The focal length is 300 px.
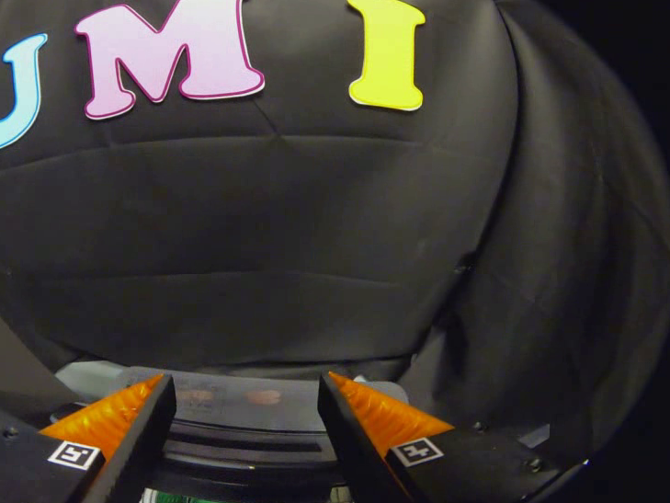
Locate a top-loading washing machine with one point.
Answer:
(241,473)

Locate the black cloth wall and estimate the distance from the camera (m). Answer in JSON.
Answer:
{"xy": [241, 224], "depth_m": 0.597}

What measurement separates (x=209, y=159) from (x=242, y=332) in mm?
506

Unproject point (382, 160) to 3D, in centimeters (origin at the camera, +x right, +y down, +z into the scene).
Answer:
(10.8, -21.3, 59.9)

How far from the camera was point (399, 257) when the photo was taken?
0.75 m

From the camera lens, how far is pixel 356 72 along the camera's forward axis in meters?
0.48

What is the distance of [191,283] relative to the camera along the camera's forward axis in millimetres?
625

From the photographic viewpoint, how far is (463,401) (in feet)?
2.29

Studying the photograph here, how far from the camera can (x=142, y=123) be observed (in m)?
0.42

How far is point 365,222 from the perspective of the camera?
67.0cm

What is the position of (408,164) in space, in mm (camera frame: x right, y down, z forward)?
(168, -211, 616)

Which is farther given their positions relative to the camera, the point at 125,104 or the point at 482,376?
the point at 482,376

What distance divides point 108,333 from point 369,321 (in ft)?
2.45

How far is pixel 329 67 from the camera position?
46.5 cm

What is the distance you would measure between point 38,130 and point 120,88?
21.9 centimetres

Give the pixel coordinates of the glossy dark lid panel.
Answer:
[241,404]

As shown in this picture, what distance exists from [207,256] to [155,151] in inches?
11.12

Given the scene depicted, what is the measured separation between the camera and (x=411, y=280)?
802 mm
